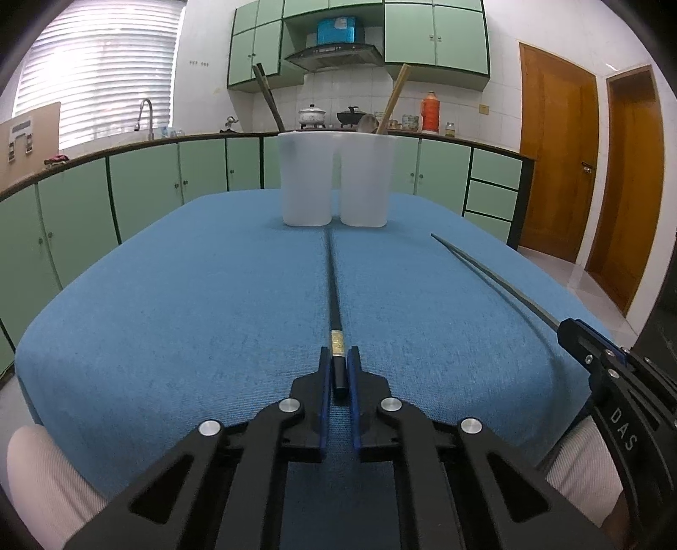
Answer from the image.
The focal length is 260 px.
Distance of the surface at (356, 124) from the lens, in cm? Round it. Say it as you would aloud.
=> One hundred eighty-two centimetres.
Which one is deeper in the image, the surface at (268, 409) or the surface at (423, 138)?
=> The surface at (423, 138).
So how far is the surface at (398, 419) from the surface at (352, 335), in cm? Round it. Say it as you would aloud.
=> Eight centimetres.
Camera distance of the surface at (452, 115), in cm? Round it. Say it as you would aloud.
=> One hundred sixty-nine centimetres.
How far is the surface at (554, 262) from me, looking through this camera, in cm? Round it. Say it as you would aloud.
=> One hundred seventy-one centimetres.
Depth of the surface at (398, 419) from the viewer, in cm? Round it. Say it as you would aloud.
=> Seven centimetres.
